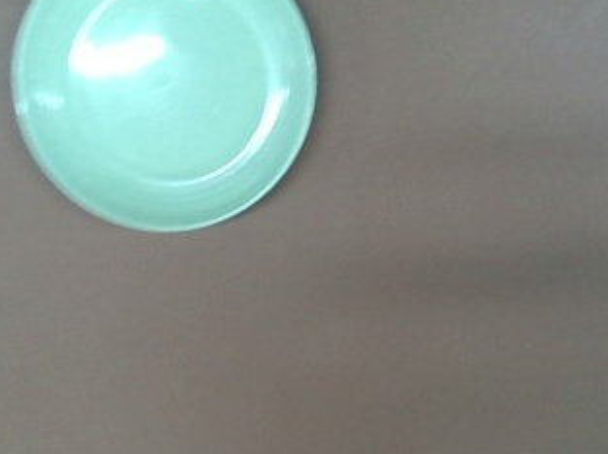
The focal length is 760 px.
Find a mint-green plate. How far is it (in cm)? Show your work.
Position in the image: (166, 57)
Opposite edges: (12, 79), (315, 79)
Span in the image = 315 - 12 = 303 px
Real span: about 20.1 cm
Distance from the camera = focal length * real span / span in the image = 760 * 20.1 / 303 = 50.4 cm
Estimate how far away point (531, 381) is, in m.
0.575
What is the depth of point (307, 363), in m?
0.568
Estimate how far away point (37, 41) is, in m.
0.501
